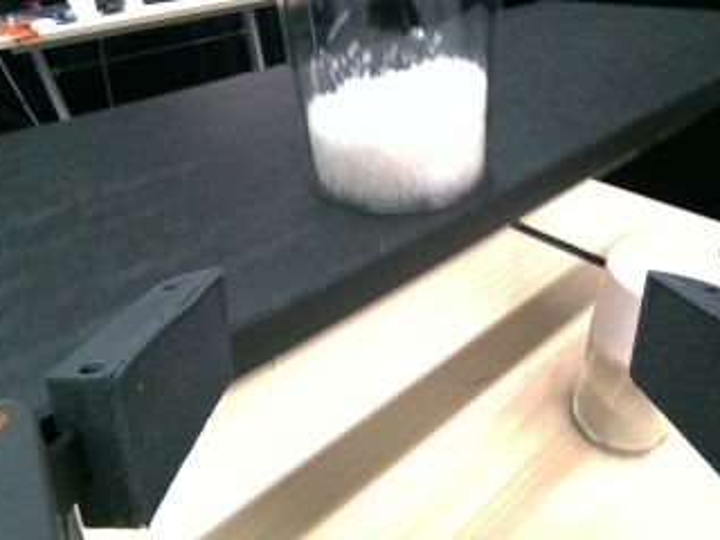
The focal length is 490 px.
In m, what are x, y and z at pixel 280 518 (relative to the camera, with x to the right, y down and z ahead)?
(-0.042, 0.132, 0.262)

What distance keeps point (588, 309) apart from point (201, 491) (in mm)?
296

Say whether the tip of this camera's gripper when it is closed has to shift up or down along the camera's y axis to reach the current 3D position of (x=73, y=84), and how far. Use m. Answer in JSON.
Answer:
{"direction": "up", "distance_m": 0.637}

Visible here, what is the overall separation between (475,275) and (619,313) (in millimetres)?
195

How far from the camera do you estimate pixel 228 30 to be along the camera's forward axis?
6.114 feet

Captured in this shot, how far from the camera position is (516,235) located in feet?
1.54

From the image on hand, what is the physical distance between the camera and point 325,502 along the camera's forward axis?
26.4cm

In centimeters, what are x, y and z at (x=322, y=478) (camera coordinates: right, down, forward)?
(-2.1, 11.8, 27.7)

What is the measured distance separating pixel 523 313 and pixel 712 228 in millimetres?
224

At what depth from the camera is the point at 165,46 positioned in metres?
1.79

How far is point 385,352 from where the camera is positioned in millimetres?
355

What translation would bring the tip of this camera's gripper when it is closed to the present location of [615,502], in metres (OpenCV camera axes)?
(0.115, 0.113, 0.130)

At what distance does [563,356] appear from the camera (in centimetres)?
33.0

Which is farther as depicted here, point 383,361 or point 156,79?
point 156,79

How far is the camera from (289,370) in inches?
14.01

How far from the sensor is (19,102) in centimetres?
172.6

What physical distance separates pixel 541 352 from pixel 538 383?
3.1 centimetres

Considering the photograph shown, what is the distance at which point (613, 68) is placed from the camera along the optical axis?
0.798 ft

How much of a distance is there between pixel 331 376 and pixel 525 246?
22.7 centimetres

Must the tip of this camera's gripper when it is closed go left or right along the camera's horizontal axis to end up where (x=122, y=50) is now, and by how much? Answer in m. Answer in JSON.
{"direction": "left", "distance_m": 0.832}

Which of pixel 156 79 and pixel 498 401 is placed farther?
pixel 156 79

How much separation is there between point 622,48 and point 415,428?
0.841 ft

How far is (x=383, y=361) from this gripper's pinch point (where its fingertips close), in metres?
0.24

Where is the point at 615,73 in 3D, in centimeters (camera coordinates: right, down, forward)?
(12.9, -10.0, 23.8)
